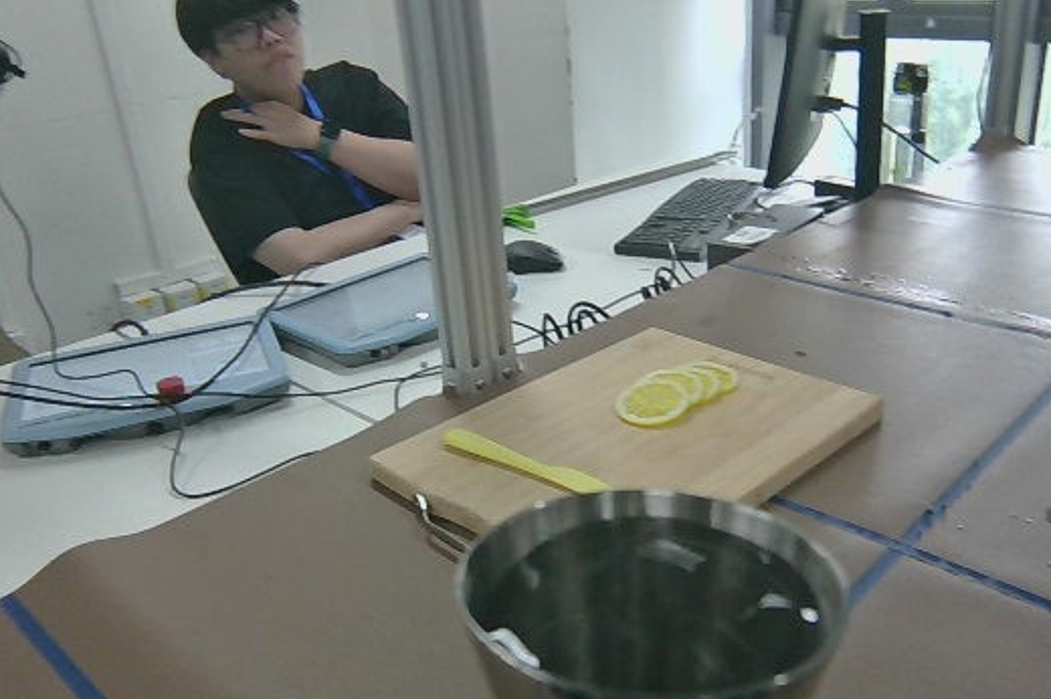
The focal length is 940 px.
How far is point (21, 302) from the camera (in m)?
2.31
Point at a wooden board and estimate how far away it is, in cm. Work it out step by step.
Position in the image: (746, 445)
Edge pixels: (384, 449), (881, 398)
Size in the image = √((881 - 384)² + (449 - 398)²) = 500 px
Actual size ≈ 38.6 cm
Distance from the camera = focal length · actual size / size in the image = 940 · 38.6 / 500 = 72.6 cm
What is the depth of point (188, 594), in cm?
58.1
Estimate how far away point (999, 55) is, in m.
1.50
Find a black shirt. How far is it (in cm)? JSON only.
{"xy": [255, 192], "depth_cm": 168.9}
